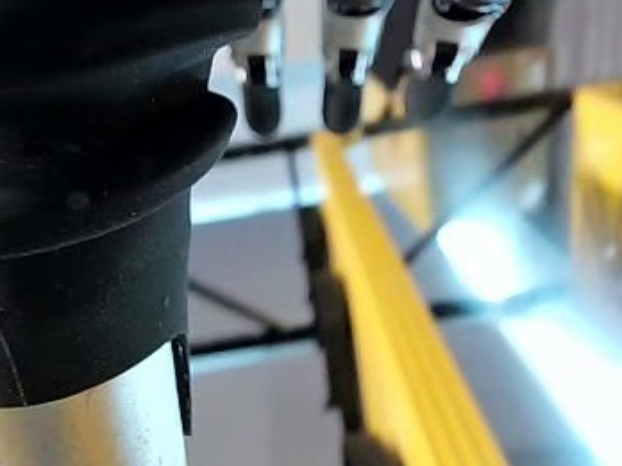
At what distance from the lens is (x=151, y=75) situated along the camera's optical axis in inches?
2.50

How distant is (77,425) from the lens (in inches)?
3.48

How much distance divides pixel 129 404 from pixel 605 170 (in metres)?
0.945

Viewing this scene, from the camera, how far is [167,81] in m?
0.067

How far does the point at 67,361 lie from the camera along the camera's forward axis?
0.081 m

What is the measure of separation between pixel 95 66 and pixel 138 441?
0.226 feet

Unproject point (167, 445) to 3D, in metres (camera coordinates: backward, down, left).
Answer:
(-0.104, 0.040, 0.027)

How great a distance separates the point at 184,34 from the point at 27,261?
1.41 inches

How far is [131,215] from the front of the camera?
68 millimetres

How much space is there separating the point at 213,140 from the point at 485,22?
11.9 centimetres

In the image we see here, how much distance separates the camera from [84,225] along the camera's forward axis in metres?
0.065

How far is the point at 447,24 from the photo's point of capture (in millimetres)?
163

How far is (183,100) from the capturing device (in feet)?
0.237

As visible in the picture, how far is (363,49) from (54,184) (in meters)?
0.147

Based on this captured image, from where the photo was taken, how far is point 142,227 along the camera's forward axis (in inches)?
2.98

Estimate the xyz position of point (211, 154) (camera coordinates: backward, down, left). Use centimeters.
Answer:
(-7.7, -1.1, 1.4)

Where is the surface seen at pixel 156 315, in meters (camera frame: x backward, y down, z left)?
(-0.089, 0.014, 0.026)
